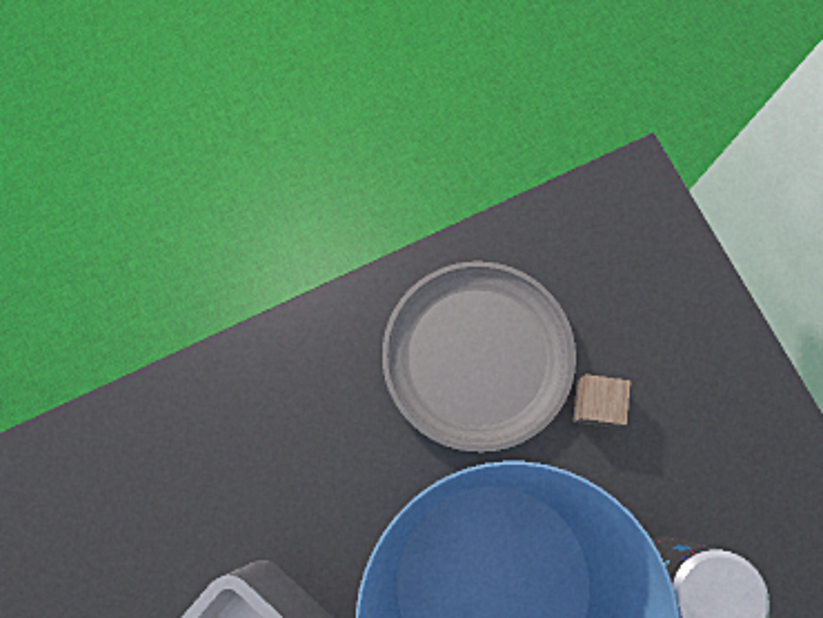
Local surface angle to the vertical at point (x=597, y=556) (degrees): 10
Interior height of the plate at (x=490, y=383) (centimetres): 1.5
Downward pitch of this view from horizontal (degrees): 76
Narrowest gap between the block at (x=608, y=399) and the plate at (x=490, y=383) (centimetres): 0.7
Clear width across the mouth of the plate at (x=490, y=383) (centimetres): 15.9
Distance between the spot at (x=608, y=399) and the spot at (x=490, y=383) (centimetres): 10.2
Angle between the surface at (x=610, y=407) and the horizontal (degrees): 1
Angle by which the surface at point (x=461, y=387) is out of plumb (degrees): 90
